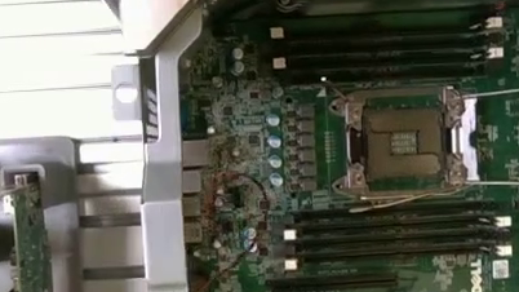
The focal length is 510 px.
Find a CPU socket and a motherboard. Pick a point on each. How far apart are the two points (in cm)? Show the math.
CPU socket: pixel (404, 141), depth ~ 35.6 cm
Motherboard: pixel (402, 193), depth ~ 35.7 cm
Gap in the image plane ~ 3.6 cm
Depth gap = 35.7 - 35.6 = 0.1 cm
Distance = sqrt(gap in the image plane**2 + depth gap**2) = sqrt(3.6**2 + 0.1**2) = 3.6 cm
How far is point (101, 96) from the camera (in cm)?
37.8
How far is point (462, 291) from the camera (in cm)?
36.3
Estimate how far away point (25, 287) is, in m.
0.30
